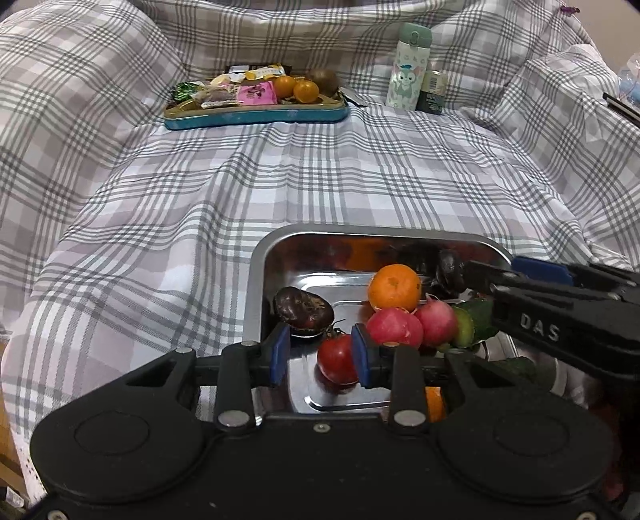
Operator: Along the viewing direction, how far away is the spot at (553,141)? Roughly is fine. Write numbers in words.
Robot: Fifteen inches.
Operator: What distance is the spot at (153,70) from the camera at? Roughly is fine. Write numbers in words.
Robot: Sixteen inches.
Operator: how far away is the spot at (451,172) from the camera in this shot
Roughly is fine. Write numbers in words.
Robot: Fourteen inches.
Operator: From the camera, how far is the spot at (385,15)? Roughly is fine. Write numbers in words.
Robot: Seventeen inches.
Operator: Depth ordering question: the spot at (351,47) in front of the spot at (126,111) relative to the camera?
Robot: No.
